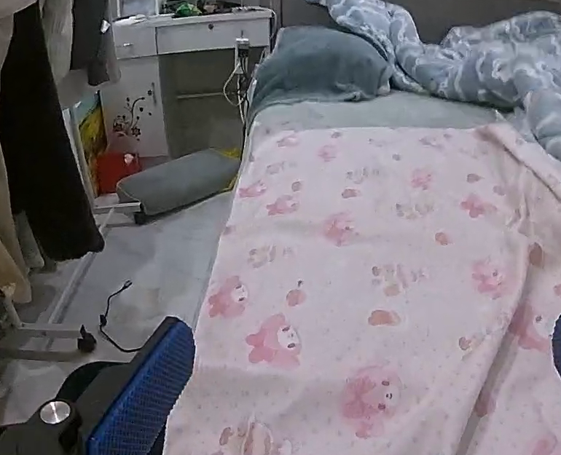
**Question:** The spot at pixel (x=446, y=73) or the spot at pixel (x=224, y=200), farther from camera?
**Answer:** the spot at pixel (x=224, y=200)

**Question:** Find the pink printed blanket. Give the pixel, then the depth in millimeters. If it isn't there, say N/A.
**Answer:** (x=388, y=278), 447 millimetres

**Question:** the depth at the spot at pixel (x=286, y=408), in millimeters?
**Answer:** about 303 millimetres

